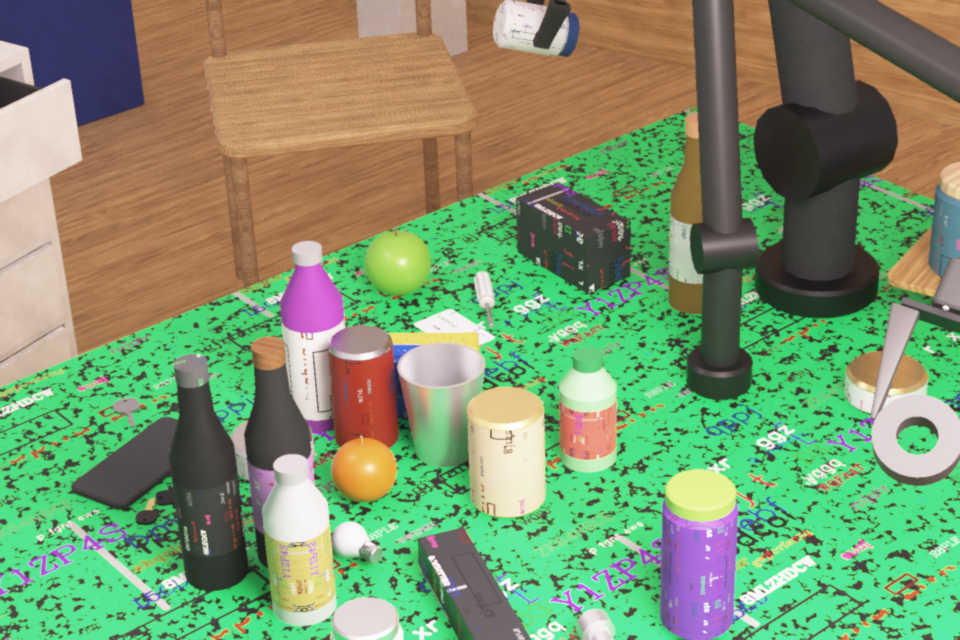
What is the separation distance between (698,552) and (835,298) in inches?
23.81

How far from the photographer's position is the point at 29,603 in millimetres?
1766

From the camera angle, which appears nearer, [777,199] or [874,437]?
[874,437]

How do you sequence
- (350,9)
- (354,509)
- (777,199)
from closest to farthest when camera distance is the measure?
(354,509), (777,199), (350,9)

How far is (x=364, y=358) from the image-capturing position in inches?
74.64

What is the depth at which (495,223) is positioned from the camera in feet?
7.870

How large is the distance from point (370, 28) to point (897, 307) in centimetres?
321.0

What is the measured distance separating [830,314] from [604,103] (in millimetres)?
2260

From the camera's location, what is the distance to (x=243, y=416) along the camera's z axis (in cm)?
203.0

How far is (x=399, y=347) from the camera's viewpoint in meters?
2.007

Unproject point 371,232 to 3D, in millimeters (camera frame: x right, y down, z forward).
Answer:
(-219, -177, 3847)

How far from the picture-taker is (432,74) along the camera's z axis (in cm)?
336.4

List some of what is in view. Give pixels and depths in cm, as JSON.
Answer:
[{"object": "jar", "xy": [525, 26], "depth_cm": 250.6}]

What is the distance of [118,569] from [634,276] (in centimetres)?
75.8

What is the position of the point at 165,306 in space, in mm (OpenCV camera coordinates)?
(-596, -26, 3612)

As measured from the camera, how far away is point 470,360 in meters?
1.940

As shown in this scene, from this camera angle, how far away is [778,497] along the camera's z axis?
187.1 cm

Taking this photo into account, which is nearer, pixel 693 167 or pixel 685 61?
pixel 693 167
